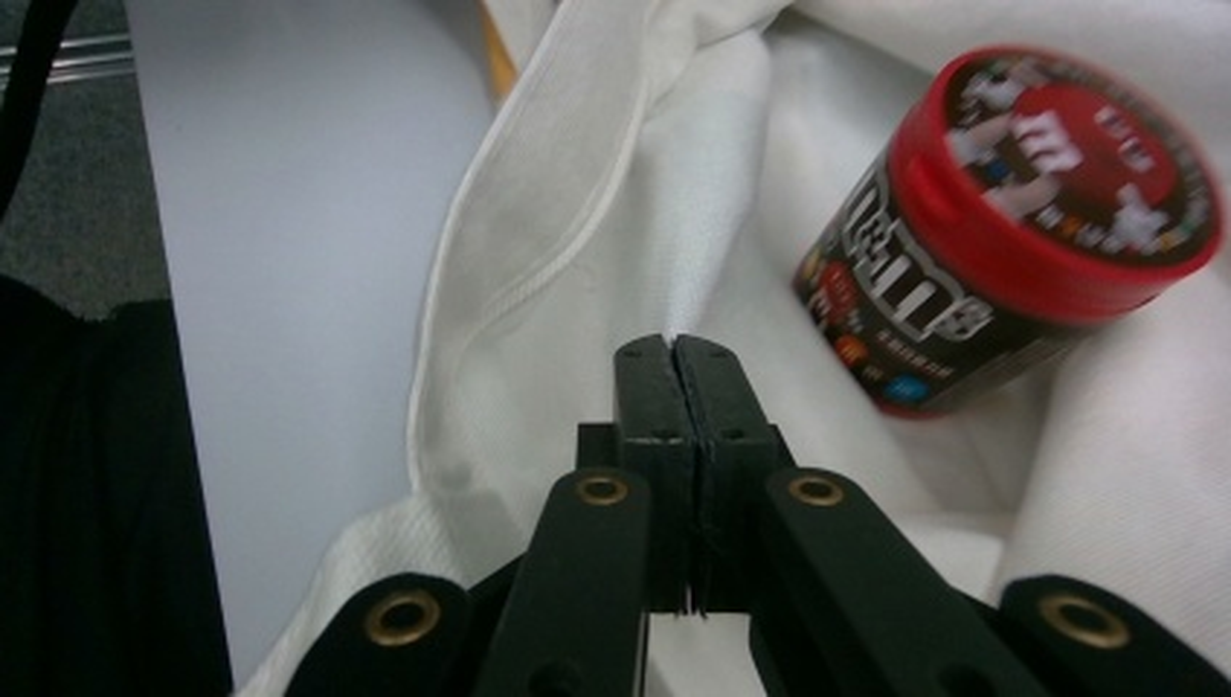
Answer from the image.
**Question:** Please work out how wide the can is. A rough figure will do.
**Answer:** 58 mm.

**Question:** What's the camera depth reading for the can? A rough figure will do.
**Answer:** 116 mm.

